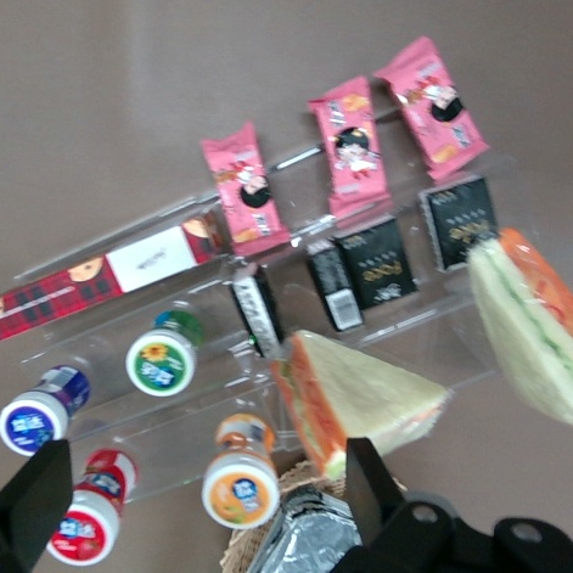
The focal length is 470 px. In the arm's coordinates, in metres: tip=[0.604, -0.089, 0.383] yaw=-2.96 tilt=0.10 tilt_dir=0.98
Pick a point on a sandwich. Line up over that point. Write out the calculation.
Sandwich: pixel (343, 393)
Spot straight below the gripper: (251, 287)
Gap right in the image ≈ 0.068 m
Gap up in the image ≈ -0.061 m
Image right, in the arm's axes = (cos(yaw), sin(yaw)) = (cos(-2.96), sin(-2.96)) = (-0.984, -0.181)
Image up, in the arm's axes = (-sin(yaw), cos(yaw)) = (0.181, -0.984)
Move = gap right × image right + gap up × image up = 0.068 × (-0.984, -0.181) + (-0.061) × (0.181, -0.984) = (-0.078, 0.048) m
Target = tip + move = (0.604, -0.089) + (-0.078, 0.048) = (0.526, -0.041) m
Distance to move = √((-0.078)² + 0.048²) = 0.092 m
Lined up to begin with (within 0.02 m)? 0.092 ≥ 0.02, so no
